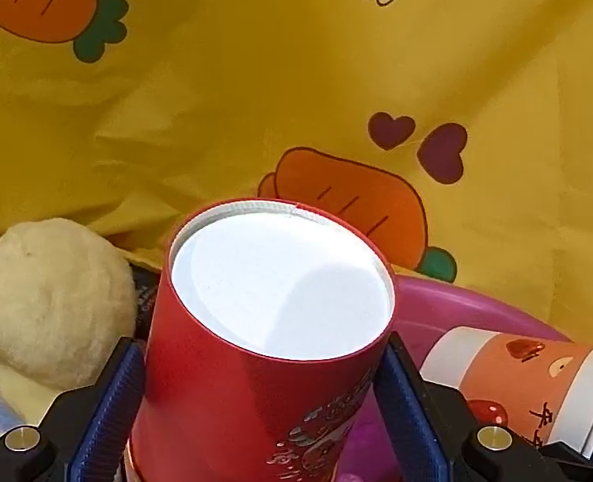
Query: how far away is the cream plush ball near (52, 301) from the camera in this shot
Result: 30.6 cm
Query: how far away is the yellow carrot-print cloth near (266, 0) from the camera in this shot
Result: 39.2 cm
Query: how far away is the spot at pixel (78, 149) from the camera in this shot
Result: 43.5 cm
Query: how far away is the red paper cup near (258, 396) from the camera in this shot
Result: 8.9 cm
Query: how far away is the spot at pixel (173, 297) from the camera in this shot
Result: 9.2 cm
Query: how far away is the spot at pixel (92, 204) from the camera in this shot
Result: 46.7 cm
